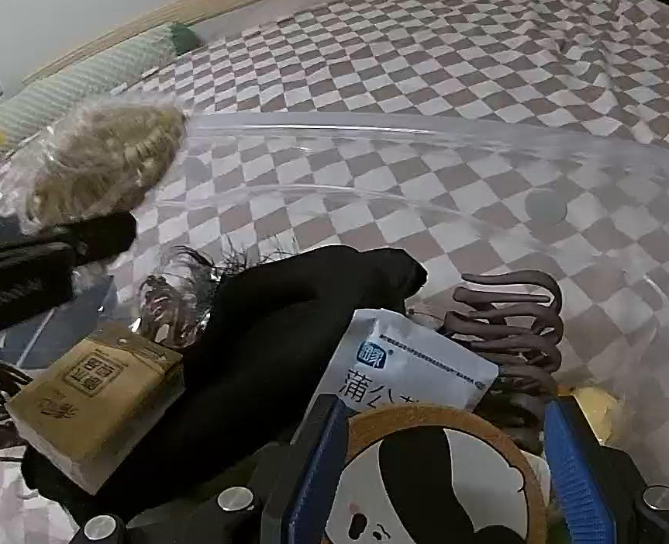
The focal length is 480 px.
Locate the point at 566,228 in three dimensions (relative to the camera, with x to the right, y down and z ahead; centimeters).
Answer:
(20.7, -4.1, 39.5)

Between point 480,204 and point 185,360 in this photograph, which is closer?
point 185,360

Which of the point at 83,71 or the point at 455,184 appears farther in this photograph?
the point at 83,71

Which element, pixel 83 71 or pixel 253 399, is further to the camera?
pixel 83 71

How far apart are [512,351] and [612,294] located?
190 mm

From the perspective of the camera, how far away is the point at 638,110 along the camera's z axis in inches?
19.15

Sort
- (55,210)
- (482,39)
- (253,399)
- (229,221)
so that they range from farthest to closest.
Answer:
(482,39) → (229,221) → (253,399) → (55,210)

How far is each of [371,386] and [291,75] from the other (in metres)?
0.68

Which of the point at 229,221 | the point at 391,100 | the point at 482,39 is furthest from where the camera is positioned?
the point at 482,39

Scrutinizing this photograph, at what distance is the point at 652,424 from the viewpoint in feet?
0.84

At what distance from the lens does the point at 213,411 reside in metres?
0.19

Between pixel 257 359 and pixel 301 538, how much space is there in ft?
0.45

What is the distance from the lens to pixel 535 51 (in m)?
0.63

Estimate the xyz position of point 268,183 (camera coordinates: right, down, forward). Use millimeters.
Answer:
(-79, -102, 553)

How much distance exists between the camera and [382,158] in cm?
53.3

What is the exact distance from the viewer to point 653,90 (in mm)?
509

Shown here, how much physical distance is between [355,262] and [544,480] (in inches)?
5.03

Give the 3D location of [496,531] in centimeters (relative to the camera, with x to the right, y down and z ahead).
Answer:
(5.2, 9.2, 14.3)

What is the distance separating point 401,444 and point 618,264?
0.29m

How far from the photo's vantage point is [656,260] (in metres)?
0.34

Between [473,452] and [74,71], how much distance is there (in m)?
1.16

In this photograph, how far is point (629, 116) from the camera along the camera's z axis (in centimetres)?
48.1

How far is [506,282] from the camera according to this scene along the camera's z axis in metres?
0.22
